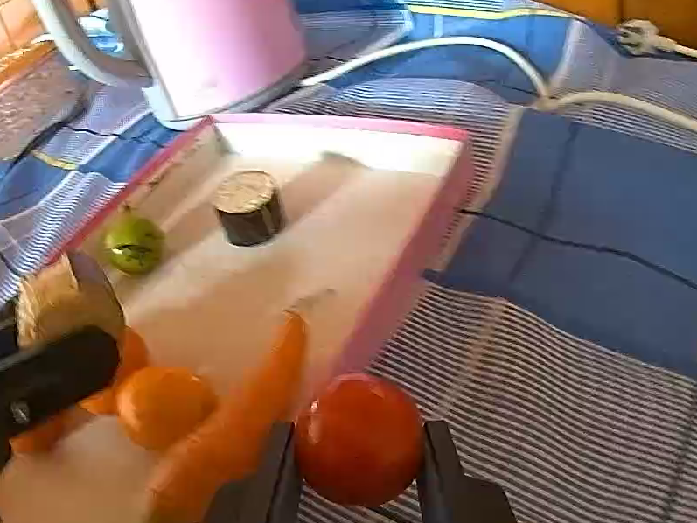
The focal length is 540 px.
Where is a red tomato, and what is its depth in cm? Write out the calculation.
Position in the image: (361, 433)
Opposite edges: (358, 373), (358, 505)
Size in pixels = 505 - 373 = 132 px
True size ≈ 2.8 cm
Depth = focal length × true size / size in pixels = 540 × 2.8 / 132 = 11.5 cm
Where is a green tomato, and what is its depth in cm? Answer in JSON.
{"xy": [133, 244], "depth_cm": 26.2}
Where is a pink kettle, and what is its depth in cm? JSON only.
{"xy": [205, 23], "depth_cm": 34.1}
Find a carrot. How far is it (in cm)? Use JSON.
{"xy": [220, 449], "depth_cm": 16.9}
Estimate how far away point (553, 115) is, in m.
0.30
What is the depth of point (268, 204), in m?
0.26
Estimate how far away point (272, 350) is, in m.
0.20
